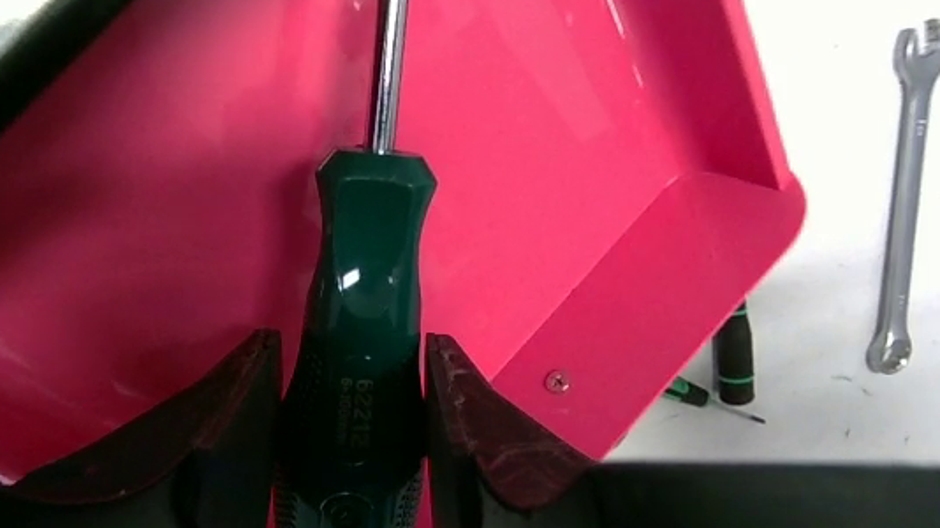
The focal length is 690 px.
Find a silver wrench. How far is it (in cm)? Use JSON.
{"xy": [917, 60], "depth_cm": 35.3}
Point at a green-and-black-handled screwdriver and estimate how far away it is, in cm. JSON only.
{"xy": [351, 416], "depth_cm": 12.8}
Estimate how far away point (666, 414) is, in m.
0.35
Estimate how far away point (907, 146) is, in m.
0.36
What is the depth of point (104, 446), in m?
0.09
